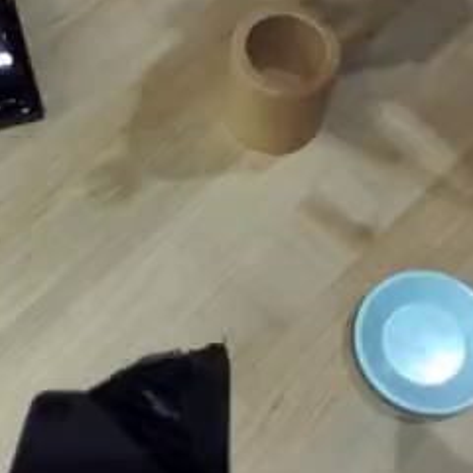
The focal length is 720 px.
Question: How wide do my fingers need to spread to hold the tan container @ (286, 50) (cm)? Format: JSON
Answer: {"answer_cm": 5.3}

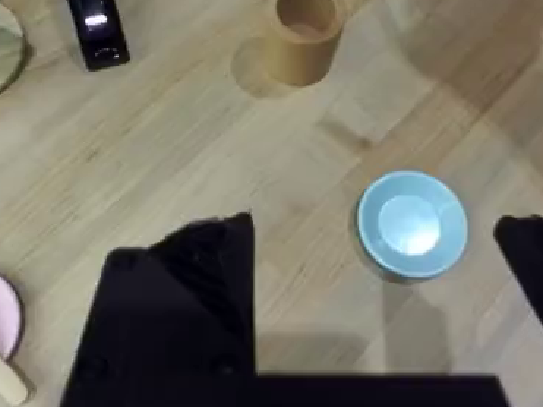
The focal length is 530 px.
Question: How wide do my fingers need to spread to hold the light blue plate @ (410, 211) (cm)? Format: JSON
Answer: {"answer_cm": 8.0}

